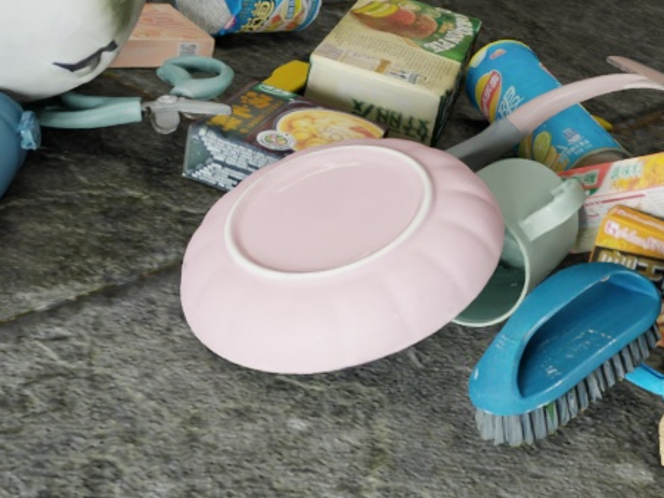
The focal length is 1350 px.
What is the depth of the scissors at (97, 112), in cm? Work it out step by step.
Edges: (43, 127), (228, 66)
Real size across the line of sight ≈ 13.8 cm
Size in pixels = √((228 - 43)² + (127 - 66)²) = 195 px
Distance from the camera = focal length · real size / size in pixels = 1350 · 13.8 / 195 = 95.5 cm
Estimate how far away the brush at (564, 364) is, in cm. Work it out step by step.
Edges: (477, 429), (655, 286)
Real size across the line of sight ≈ 12.9 cm
Size in pixels = √((655 - 477)² + (429 - 286)²) = 228 px
Distance from the camera = focal length · real size / size in pixels = 1350 · 12.9 / 228 = 76.4 cm
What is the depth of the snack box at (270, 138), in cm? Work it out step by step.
Edges: (182, 174), (356, 116)
Real size across the line of sight ≈ 13.3 cm
Size in pixels = √((356 - 182)² + (174 - 116)²) = 183 px
Distance from the camera = focal length · real size / size in pixels = 1350 · 13.3 / 183 = 98.1 cm
